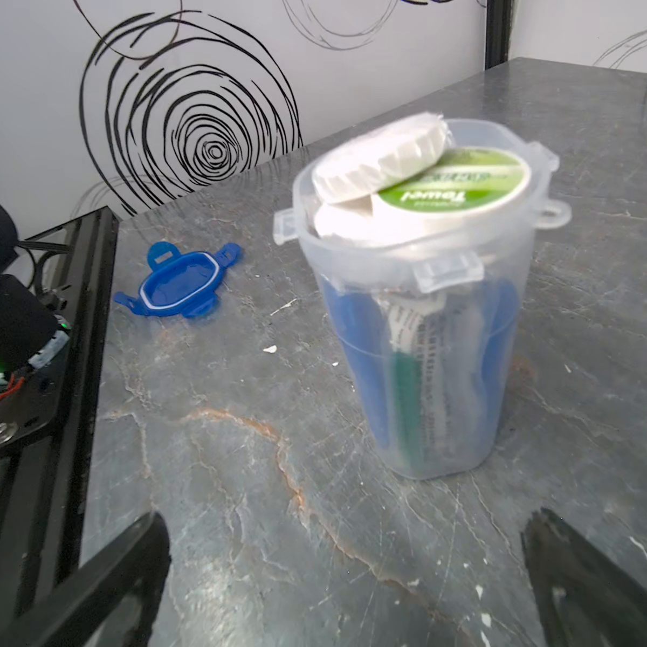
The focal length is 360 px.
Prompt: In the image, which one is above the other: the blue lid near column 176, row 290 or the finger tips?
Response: the blue lid near column 176, row 290

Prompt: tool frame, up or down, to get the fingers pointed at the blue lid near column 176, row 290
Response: down

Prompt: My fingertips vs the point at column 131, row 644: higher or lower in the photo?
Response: higher

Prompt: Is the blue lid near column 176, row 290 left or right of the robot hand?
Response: left

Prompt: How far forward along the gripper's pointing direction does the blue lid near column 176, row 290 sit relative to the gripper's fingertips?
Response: about 10.5 in

